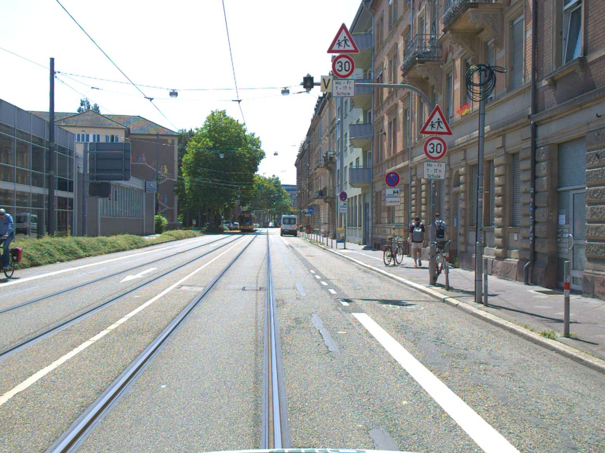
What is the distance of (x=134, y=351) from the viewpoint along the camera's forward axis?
7333mm

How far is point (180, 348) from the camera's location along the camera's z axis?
740 cm

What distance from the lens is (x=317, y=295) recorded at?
44.4 feet

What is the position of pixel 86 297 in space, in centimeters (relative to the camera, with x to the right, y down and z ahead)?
(-440, 138, 1228)

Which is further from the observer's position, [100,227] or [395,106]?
[100,227]

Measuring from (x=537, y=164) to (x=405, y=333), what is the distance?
27.5 ft

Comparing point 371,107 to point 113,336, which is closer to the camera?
point 113,336

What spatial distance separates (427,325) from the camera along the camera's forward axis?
987 centimetres

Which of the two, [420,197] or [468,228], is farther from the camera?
[420,197]

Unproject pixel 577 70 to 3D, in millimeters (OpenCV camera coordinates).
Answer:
(5993, -3241, 13485)

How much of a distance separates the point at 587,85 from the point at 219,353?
1020 centimetres

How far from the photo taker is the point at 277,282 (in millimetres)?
16398

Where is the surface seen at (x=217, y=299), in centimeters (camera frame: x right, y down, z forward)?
(-176, 145, 1270)

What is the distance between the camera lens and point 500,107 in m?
18.1

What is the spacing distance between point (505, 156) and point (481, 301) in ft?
21.9

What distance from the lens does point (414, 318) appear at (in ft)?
34.9

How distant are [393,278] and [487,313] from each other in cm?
774

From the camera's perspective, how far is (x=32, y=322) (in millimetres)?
9279

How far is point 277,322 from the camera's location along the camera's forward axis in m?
9.67

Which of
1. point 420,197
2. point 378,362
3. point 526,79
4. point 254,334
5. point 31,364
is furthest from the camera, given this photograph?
point 420,197

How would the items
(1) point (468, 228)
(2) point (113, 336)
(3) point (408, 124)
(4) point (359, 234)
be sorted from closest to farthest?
(2) point (113, 336) → (1) point (468, 228) → (3) point (408, 124) → (4) point (359, 234)

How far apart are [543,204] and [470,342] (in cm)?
775

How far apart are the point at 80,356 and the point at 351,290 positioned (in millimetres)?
8930
